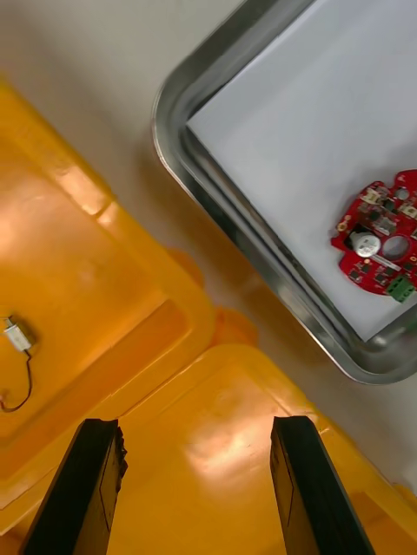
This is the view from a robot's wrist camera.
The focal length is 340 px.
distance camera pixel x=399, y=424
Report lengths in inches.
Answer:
11.7 inches
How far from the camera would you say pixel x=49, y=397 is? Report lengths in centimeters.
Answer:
27.8 centimeters
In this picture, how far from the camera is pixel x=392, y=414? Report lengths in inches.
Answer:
11.6 inches
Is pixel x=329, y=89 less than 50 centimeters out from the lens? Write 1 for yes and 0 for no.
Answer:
1
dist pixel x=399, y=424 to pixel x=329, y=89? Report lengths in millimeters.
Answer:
281 millimeters
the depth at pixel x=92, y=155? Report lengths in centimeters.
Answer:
22.4 centimeters
